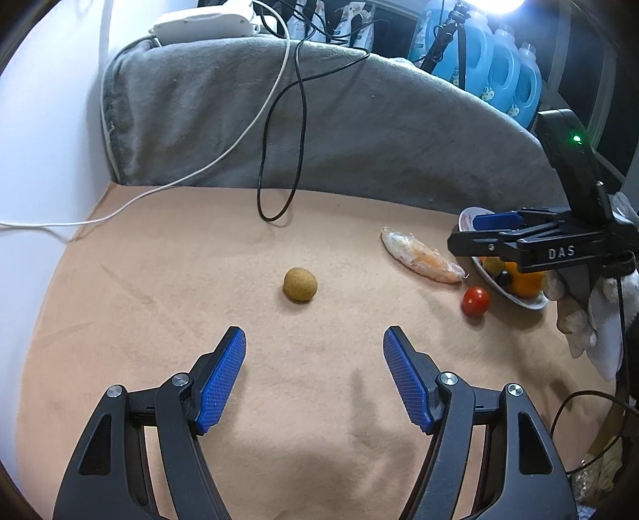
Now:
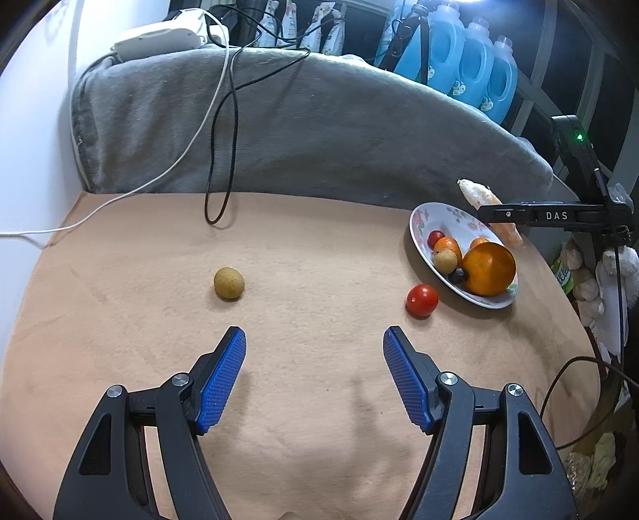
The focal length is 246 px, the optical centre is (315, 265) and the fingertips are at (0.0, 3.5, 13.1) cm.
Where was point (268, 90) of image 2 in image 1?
[328, 87]
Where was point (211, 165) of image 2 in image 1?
[262, 159]
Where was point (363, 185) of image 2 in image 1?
[408, 187]
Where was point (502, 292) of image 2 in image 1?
[540, 294]
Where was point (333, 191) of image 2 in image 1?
[380, 192]
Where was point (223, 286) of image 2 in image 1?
[297, 287]
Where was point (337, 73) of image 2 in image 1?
[396, 76]
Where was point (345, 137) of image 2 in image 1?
[399, 140]
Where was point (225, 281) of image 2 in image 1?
[300, 282]
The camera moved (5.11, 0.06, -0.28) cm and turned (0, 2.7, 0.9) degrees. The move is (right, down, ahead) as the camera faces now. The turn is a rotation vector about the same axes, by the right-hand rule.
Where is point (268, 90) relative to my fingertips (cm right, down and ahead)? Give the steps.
In image 1: (328, 87)
Lens distortion: too large to triangulate
Estimated depth ≈ 21.1 cm
Right of the camera ≈ -5.0 cm
Down from the camera ≈ -18.7 cm
From the fingertips = (right, down, depth) - fingertips = (-5.0, -18.7, 21.1) - (0.0, 3.5, 13.1) = (-5.0, -22.2, 8.0) cm
Between the fingers? no
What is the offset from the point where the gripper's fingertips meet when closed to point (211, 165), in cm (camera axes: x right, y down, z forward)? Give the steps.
In image 1: (262, 159)
Lens distortion: too large to triangulate
Estimated depth ≈ 26.8 cm
Right of the camera ≈ -13.0 cm
Down from the camera ≈ -12.5 cm
From the fingertips = (right, down, depth) - fingertips = (-13.0, -12.5, 26.8) - (0.0, 3.5, 13.1) = (-13.0, -16.0, 13.7) cm
Between the fingers? no
